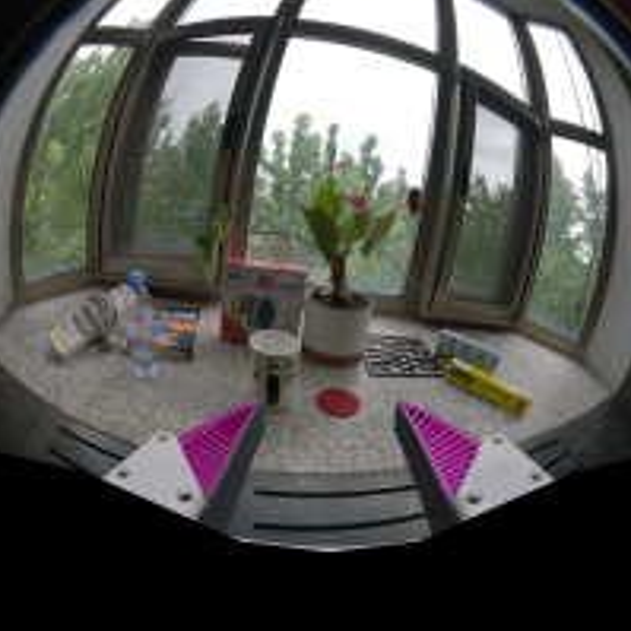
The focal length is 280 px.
the speckled windowsill counter at (103, 385) depth from viewpoint: 42 centimeters
estimated depth of the point at (385, 274): 106 centimeters
the pink box at (261, 296) distance from lens: 67 centimeters
spatial distance the point at (467, 455) to the pink box at (261, 296): 62 centimeters
the red round coaster at (340, 404) to the white pot at (337, 321) dist: 19 centimeters
the white pot at (337, 321) z distance from camera: 63 centimeters
